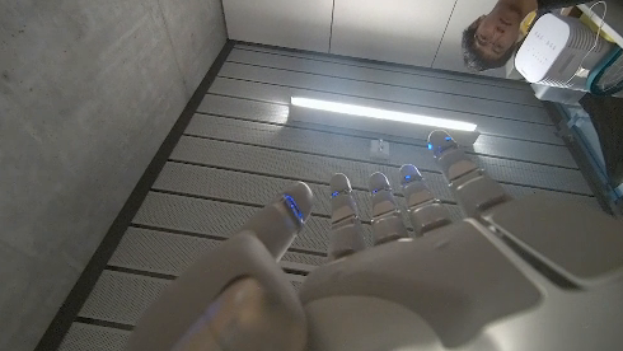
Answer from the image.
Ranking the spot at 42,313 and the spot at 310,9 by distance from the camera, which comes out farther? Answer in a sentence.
Of the two, the spot at 42,313 and the spot at 310,9, the farther is the spot at 310,9.

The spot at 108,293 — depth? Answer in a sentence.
The picture puts the spot at 108,293 at a depth of 1.23 m.

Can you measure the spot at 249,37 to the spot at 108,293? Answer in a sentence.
The spot at 249,37 and the spot at 108,293 sit about 2.01 m from each other.

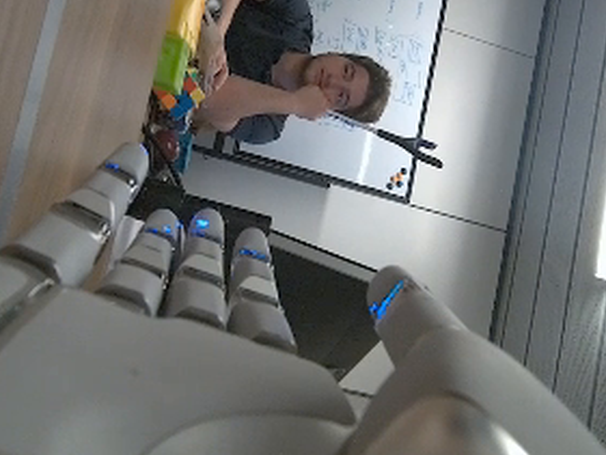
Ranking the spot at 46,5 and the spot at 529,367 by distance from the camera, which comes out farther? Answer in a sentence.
Of the two, the spot at 46,5 and the spot at 529,367, the farther is the spot at 529,367.

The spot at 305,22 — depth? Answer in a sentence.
The picture puts the spot at 305,22 at a depth of 1.43 m.

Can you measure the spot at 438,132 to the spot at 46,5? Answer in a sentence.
The spot at 438,132 and the spot at 46,5 sit about 2.42 m from each other.

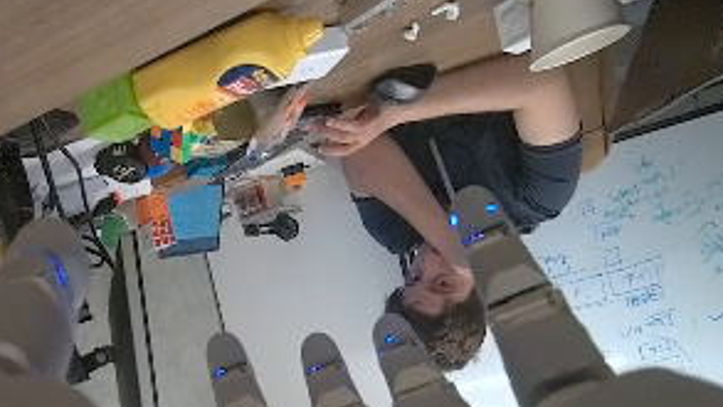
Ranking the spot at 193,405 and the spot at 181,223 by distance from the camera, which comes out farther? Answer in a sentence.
Of the two, the spot at 193,405 and the spot at 181,223, the farther is the spot at 193,405.

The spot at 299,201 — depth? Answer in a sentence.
The picture puts the spot at 299,201 at a depth of 2.28 m.

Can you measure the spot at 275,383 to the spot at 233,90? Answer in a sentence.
The spot at 275,383 and the spot at 233,90 sit about 1.89 m from each other.

